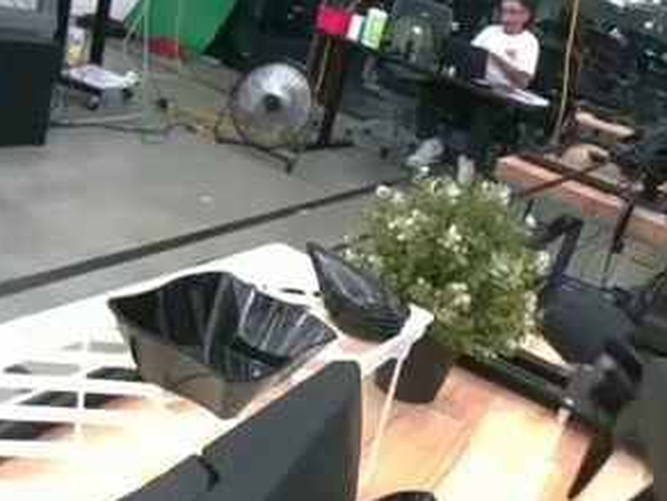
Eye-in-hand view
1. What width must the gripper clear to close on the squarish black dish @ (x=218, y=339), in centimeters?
8.7 centimeters
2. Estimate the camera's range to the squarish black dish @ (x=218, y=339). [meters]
0.386 meters
